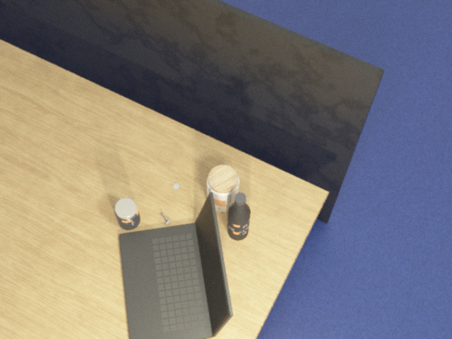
depth of the bottle seen at (239, 218) ... 1.87 m
the spot at pixel (193, 278) depth (from camera) ... 1.94 m
further back: the spot at pixel (247, 234) or the spot at pixel (449, 10) ... the spot at pixel (449, 10)
the laptop seen at (176, 280) distance from lens ... 1.94 m
camera-to-jar seen at (127, 213) distance ... 1.93 m
